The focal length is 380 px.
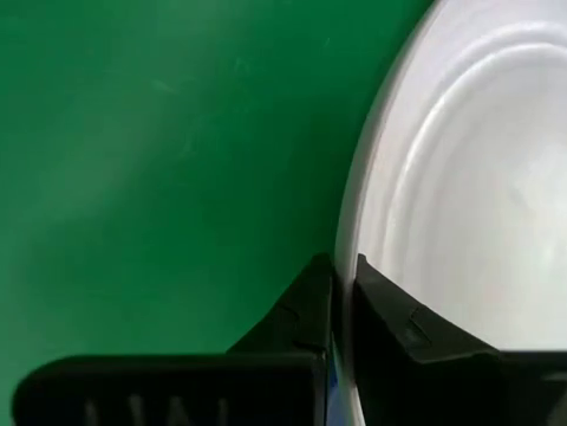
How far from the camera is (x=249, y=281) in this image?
19.8cm

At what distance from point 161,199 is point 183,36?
0.253ft

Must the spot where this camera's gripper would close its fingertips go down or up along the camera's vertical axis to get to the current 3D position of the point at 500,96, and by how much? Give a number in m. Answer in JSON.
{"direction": "up", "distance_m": 0.058}

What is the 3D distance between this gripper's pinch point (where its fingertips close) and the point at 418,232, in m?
0.033

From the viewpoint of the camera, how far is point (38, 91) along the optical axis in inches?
6.42

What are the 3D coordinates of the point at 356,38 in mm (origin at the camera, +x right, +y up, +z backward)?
(41, 99, -214)

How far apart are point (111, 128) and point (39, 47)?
0.133 ft

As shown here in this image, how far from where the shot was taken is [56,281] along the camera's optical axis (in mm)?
168

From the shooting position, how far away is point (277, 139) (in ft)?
0.656

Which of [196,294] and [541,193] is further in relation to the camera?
[196,294]

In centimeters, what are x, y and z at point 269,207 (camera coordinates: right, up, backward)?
(-0.7, 0.3, -20.0)

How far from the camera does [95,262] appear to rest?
17.3cm

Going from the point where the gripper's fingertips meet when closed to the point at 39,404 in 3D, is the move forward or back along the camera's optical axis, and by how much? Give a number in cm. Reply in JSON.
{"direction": "back", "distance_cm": 7.2}

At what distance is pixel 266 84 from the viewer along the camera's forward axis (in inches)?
7.75

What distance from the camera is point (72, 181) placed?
16.9cm

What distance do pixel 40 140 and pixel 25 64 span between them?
0.101 feet

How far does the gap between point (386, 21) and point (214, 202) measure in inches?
5.75

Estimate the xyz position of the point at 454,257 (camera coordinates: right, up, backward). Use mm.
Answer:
(60, -15, -130)

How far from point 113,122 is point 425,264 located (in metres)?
0.143

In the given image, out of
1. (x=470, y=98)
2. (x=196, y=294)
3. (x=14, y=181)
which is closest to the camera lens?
(x=470, y=98)

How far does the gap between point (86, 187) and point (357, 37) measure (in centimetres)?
16.0

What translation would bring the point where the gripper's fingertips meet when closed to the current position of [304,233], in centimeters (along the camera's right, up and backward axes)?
(-0.6, 0.7, -9.9)

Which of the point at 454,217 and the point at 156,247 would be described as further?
the point at 156,247

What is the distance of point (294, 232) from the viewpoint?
205 mm

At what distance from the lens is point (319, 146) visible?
0.208m

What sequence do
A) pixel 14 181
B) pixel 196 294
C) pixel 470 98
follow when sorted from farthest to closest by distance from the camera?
1. pixel 196 294
2. pixel 14 181
3. pixel 470 98
